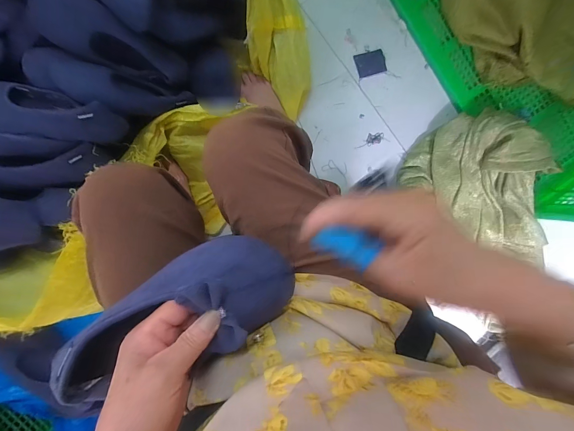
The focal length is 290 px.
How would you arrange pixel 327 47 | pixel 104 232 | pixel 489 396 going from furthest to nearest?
1. pixel 327 47
2. pixel 104 232
3. pixel 489 396

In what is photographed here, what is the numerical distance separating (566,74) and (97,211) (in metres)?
1.06

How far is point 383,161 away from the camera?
0.80 meters

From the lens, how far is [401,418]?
16.8 cm

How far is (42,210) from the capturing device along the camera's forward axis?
1.731ft

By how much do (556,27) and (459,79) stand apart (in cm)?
20.3

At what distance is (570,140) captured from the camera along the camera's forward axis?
824 mm

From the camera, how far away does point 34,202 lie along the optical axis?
0.53 meters

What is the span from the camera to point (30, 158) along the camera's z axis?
0.52 meters

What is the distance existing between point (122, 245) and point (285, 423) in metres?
0.24

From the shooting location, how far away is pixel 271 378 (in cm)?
23.3

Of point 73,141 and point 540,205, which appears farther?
point 540,205

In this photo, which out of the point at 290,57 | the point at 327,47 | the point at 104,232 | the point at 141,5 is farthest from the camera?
the point at 327,47

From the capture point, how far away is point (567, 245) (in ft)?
3.59

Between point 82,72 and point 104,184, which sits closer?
point 104,184

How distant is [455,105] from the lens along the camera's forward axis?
79.3 cm

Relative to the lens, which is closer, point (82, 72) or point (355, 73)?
point (82, 72)

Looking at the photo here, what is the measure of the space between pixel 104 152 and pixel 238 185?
1.299 ft

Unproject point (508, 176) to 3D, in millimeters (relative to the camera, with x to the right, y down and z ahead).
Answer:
(573, -102, 755)

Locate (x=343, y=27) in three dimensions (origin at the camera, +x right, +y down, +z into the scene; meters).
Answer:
(0.150, -0.498, 0.773)

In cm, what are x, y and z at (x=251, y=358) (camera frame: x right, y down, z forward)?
(-3.4, 13.4, 27.5)

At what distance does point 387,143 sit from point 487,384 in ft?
2.34

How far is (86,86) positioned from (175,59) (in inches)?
6.82
